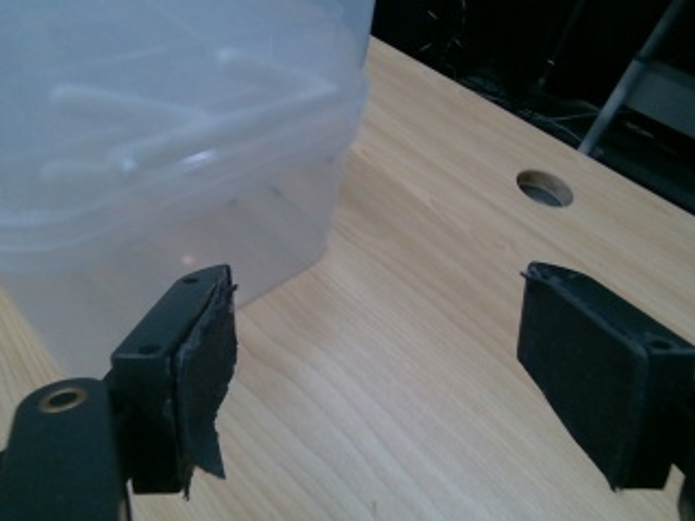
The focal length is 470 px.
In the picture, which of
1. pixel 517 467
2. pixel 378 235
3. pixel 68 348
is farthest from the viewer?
pixel 378 235

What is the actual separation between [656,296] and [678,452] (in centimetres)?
31.5

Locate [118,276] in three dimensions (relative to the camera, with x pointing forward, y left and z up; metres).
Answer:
(0.195, 0.096, -0.007)

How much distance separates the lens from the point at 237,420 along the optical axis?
0.748ft

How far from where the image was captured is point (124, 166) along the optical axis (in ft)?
0.542

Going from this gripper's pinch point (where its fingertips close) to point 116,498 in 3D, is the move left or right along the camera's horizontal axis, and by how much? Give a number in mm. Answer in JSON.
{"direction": "left", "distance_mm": 31}

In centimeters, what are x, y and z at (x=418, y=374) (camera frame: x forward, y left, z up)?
(26.0, -3.9, -6.3)

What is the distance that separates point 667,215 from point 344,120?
326mm

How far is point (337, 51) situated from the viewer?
218 millimetres

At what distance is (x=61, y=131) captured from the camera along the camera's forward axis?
0.153 m

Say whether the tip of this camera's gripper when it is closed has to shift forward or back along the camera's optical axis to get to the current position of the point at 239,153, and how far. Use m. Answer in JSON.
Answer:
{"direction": "forward", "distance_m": 0.082}

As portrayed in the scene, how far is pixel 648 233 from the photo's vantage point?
382 mm

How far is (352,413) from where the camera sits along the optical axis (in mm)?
240

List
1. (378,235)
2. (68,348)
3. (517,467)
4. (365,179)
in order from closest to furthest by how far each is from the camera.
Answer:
(68,348) → (517,467) → (378,235) → (365,179)

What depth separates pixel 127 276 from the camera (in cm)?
19.8

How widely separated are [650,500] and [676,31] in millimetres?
1577

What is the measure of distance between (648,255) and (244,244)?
309 millimetres

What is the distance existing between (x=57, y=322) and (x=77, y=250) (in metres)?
0.051

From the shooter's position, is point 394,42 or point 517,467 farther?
point 394,42

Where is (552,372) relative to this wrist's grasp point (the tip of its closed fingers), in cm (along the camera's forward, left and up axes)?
(-2.5, -3.1, -1.4)

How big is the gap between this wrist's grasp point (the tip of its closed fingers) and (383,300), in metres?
0.180

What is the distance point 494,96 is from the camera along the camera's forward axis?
1.868 meters

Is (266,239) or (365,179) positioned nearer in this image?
(266,239)

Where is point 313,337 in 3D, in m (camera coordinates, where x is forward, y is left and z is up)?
(0.266, 0.019, -0.043)

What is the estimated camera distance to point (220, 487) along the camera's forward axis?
20.7cm

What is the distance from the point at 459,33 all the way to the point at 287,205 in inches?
71.65

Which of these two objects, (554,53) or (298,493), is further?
(554,53)
